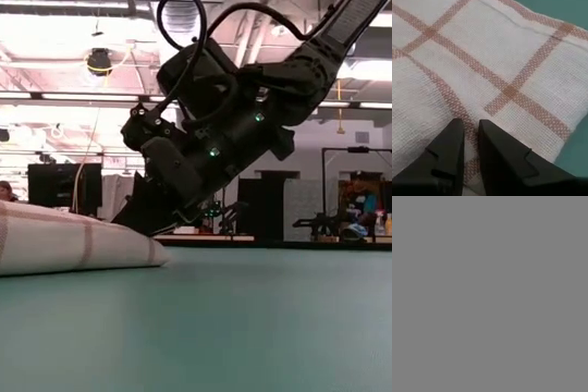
Straight-line distance, the spot at (587, 185) to the spot at (566, 51)? I need it in cm. Tell me briefly.
Answer: The spot at (587, 185) and the spot at (566, 51) sit about 10.6 centimetres from each other.
The spot at (564, 139): more than 7 centimetres from the lens or not? (yes/no)
Answer: yes
What's the front-to-back distance from the spot at (393, 158) to the spot at (411, 45), relative to the camera? I need it in cm. Tell me briefly.
Answer: With the spot at (393, 158) set to zero depth, the spot at (411, 45) sits at 4.9 centimetres.
Checking: how far is the spot at (523, 69) from the spot at (523, 101)? I need it in cm. Tell me briefly.
Answer: Measured in 3D, the distance from the spot at (523, 69) to the spot at (523, 101) is 1.8 centimetres.
Where along the depth axis is the spot at (587, 185), counting from the camera? I need it in cm. Tell me briefly.
Answer: The camera is separated from the spot at (587, 185) by 4.1 centimetres.
